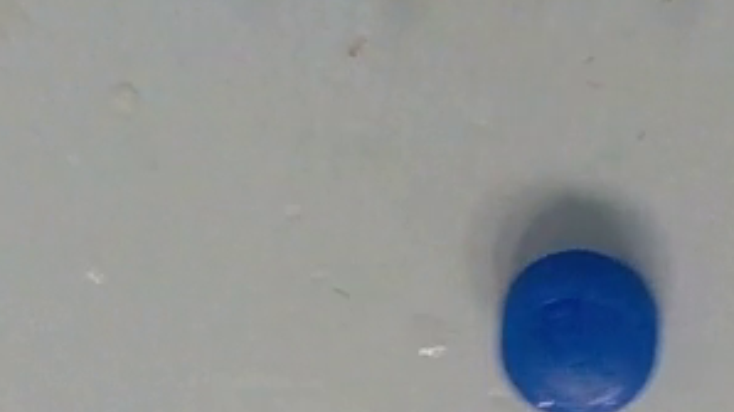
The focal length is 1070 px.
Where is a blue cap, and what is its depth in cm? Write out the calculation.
Pixel: (575, 312)
Edge pixels: (501, 334), (656, 334)
Apparent span = 656 - 501 = 155 px
Actual span ~ 2.8 cm
Distance from the camera = focal length * actual span / apparent span = 1070 * 2.8 / 155 = 19.3 cm
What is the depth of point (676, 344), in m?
0.204
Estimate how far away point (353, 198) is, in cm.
19.7
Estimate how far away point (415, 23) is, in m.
0.182
